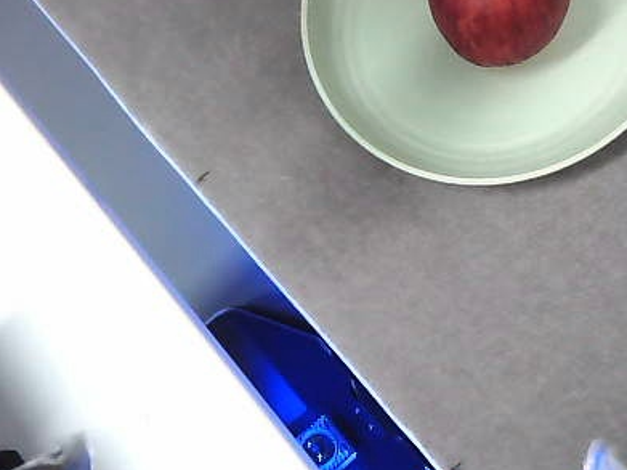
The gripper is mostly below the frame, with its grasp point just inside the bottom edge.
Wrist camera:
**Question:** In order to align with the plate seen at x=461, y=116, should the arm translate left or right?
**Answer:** Should be right.

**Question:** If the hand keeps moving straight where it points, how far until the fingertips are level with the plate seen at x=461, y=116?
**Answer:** Estimated 29.8 centimetres.

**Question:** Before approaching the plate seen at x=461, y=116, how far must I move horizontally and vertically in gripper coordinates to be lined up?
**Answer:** It's 6.5 centimetres to the right and 3.4 centimetres up in the gripper's frame.

